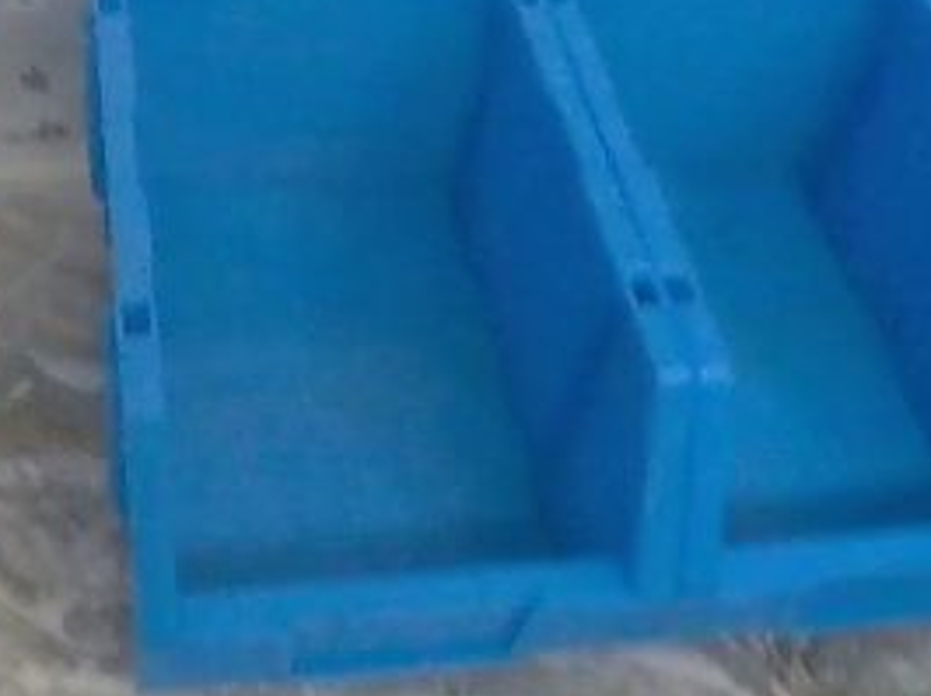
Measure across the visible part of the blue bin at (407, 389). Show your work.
Actual size ≈ 15.8 cm
Edges: (111, 316), (677, 282)
Size in pixels = √((677 - 111)² + (316 - 282)²) = 567 px
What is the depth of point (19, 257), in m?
0.526
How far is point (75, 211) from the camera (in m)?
0.543
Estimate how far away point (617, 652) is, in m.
0.438
